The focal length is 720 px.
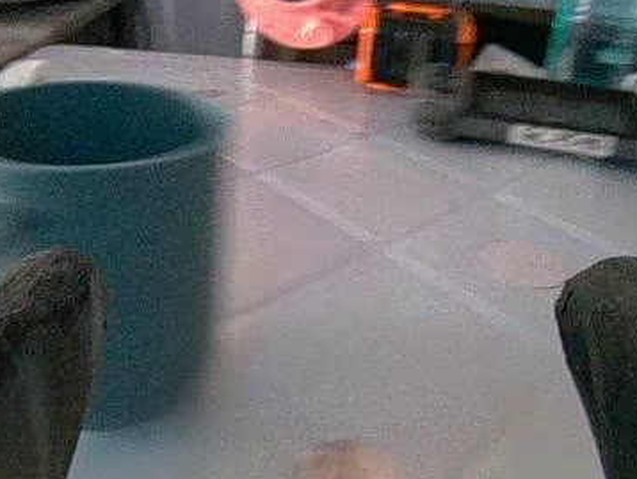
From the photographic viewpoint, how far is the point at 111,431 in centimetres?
21.4

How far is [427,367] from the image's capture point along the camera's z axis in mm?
261

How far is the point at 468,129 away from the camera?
477 millimetres

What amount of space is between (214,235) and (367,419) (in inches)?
3.26

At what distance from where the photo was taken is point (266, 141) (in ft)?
1.52

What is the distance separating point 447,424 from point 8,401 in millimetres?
188

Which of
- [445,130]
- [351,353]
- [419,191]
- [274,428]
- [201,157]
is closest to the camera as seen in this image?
[201,157]

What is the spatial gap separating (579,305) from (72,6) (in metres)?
0.80

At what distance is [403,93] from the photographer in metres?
0.59

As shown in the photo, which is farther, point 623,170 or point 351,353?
point 623,170

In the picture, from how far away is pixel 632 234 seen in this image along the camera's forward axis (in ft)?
1.26

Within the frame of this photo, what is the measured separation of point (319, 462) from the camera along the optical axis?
211mm

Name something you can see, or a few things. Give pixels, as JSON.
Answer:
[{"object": "cup", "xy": [91, 246]}]

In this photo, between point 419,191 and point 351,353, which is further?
point 419,191

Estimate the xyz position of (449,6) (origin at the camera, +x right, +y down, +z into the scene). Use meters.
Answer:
(0.116, -0.209, 0.648)

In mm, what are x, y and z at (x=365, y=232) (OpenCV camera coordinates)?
(23, -4, 357)

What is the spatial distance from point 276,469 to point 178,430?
0.03 m

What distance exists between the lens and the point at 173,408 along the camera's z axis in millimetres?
226
